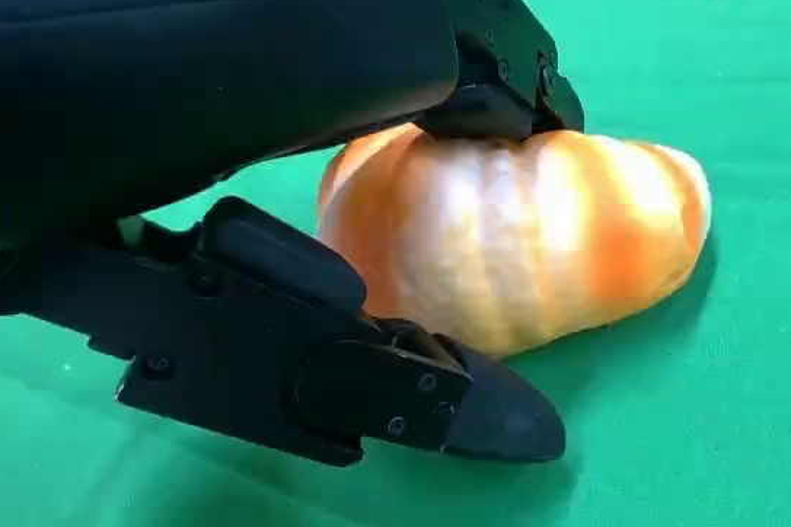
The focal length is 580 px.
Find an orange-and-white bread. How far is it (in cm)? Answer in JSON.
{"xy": [536, 242], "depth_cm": 12.1}
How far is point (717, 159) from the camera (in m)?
0.196
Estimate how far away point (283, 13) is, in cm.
6.7
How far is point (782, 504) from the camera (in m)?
0.105
